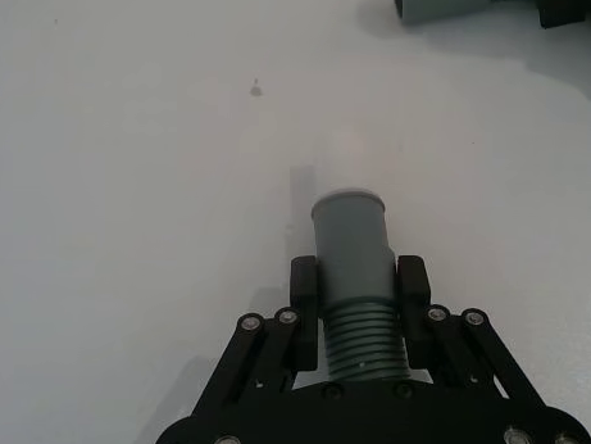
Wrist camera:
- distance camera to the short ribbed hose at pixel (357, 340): 14 centimetres
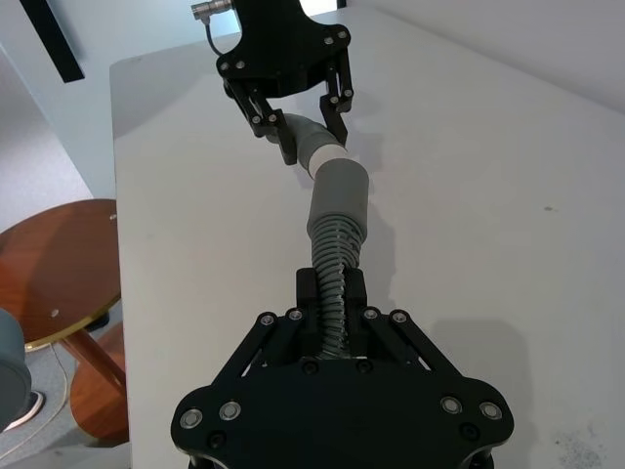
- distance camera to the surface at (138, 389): 23 centimetres
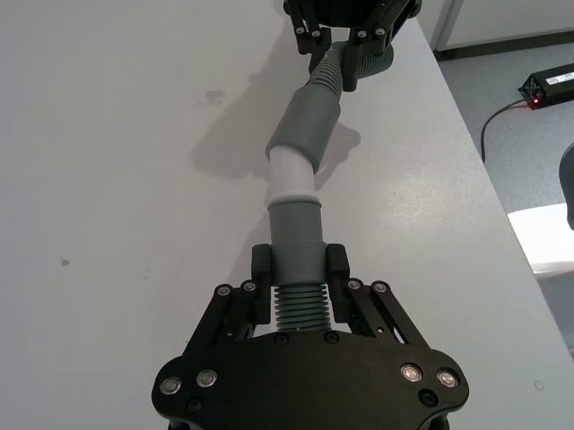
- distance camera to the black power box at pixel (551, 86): 107 centimetres
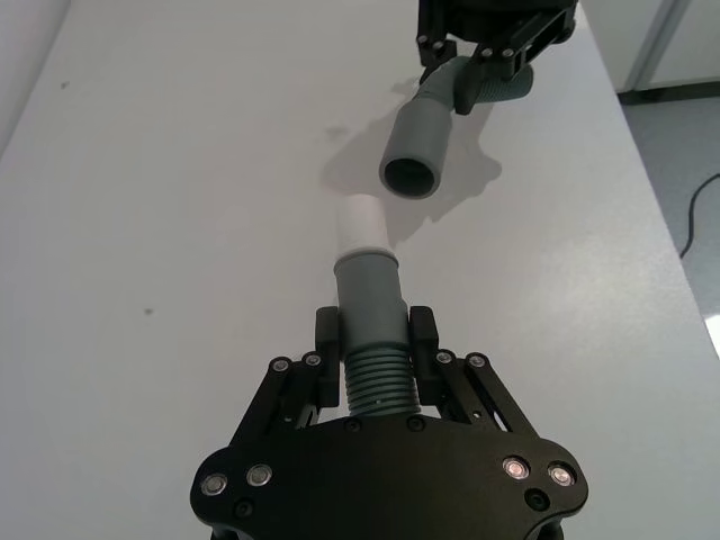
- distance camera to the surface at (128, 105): 40 centimetres
